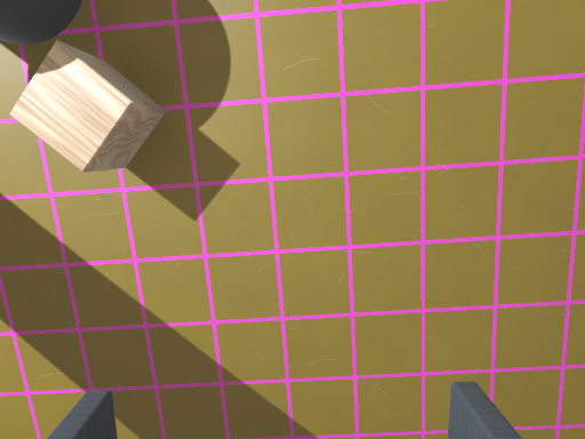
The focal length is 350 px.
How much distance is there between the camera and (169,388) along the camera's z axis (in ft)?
0.847

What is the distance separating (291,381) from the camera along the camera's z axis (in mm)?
255

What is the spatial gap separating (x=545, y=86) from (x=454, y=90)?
54 millimetres

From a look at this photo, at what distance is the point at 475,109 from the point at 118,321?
27.4 cm

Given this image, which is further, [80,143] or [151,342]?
[151,342]

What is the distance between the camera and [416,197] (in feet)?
0.743

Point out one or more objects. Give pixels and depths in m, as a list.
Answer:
- cube (86,110): 0.177 m

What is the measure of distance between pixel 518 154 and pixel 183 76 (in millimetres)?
212

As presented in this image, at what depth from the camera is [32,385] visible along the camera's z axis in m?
0.261

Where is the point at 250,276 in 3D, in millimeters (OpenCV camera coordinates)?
(-28, 38, 240)

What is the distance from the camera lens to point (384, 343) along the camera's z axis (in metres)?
0.247

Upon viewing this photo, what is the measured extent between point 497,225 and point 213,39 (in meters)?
0.212

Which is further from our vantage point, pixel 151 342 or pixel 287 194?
pixel 151 342

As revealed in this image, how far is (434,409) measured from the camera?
25.6 centimetres

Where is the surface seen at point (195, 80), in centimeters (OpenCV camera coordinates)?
(-5.9, -8.5, 21.6)

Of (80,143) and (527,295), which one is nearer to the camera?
(80,143)

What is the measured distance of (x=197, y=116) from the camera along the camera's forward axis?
22.0 cm

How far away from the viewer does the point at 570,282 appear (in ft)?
0.771
